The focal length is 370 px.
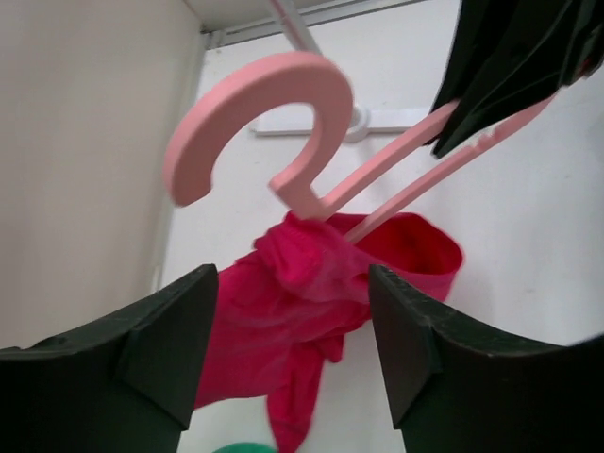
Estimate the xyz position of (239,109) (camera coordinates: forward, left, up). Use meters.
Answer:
(0.123, 0.022, 0.041)

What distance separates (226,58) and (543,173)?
2.002 ft

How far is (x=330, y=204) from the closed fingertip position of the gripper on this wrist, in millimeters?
71

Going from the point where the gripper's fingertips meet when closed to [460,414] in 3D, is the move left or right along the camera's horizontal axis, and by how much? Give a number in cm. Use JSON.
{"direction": "right", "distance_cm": 3.4}

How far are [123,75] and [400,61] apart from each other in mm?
471

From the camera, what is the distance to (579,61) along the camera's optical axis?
195mm

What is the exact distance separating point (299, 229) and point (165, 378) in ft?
0.406

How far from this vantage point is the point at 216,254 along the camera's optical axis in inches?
24.99

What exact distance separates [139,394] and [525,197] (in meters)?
0.503

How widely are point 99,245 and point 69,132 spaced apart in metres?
0.180

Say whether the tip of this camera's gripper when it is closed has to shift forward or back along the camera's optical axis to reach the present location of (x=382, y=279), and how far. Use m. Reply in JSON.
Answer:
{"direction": "back", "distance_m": 0.027}

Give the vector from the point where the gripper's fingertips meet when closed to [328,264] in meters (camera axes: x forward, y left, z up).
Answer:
(0.059, -0.019, -0.002)

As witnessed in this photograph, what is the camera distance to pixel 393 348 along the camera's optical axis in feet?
0.356

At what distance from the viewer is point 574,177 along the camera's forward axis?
44.7cm

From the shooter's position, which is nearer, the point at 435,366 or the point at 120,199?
the point at 435,366

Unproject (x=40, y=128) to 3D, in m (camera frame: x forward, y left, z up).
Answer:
(0.513, 0.372, 0.145)

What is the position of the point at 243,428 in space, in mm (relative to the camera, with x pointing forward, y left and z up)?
(542, 91, -291)

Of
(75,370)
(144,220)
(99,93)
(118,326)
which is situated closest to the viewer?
(75,370)

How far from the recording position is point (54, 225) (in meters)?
0.533

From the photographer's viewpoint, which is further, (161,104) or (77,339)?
(161,104)

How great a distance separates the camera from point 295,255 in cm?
20.4

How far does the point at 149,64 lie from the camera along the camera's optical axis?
2.259 feet

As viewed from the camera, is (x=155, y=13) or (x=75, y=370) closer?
(x=75, y=370)

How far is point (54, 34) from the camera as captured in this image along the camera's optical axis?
1.735 ft

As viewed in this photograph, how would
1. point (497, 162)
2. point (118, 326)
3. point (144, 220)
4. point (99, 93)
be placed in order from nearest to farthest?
point (118, 326), point (497, 162), point (99, 93), point (144, 220)

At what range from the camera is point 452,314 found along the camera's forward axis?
0.300 feet

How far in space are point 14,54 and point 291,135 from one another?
15.53 inches
